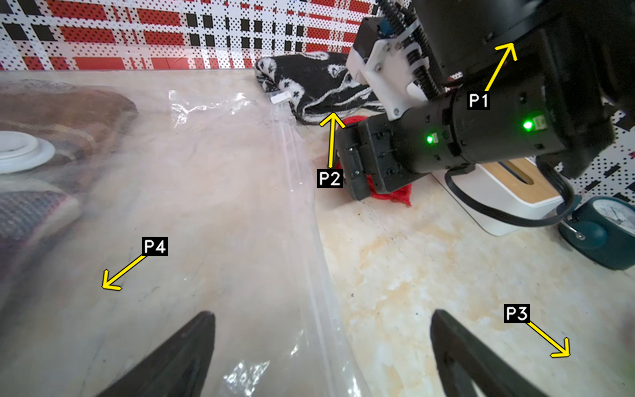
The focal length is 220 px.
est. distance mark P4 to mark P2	379 mm
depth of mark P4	176 mm
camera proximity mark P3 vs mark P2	mark P3
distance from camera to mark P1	114 mm
